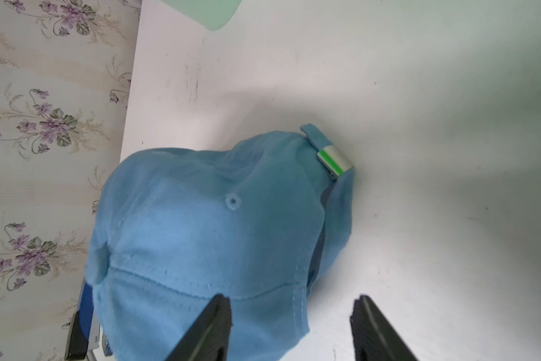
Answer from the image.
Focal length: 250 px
[request] As the gripper's camera sees it, which way, up or down, to aim at the blue cap at pixel 234,222? Answer in a sentence.
[reply] It's up.
[request] Is the blue cap at pixel 234,222 found on the right side of the jaws from the camera's view? Return a boolean.
[reply] false
